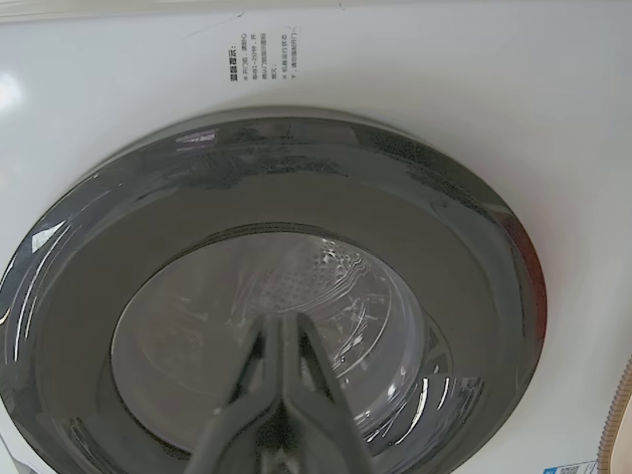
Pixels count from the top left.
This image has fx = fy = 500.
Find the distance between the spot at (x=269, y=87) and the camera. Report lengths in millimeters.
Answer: Around 366 millimeters.
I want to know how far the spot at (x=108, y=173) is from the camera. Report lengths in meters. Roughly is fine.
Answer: 0.33 meters, roughly.
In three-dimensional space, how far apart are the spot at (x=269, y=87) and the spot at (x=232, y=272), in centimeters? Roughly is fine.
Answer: ~17 centimeters
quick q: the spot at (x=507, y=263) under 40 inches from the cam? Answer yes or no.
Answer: Yes
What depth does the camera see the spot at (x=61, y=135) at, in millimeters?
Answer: The spot at (x=61, y=135) sits about 360 millimeters away.
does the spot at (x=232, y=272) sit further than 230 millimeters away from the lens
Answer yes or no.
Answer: Yes
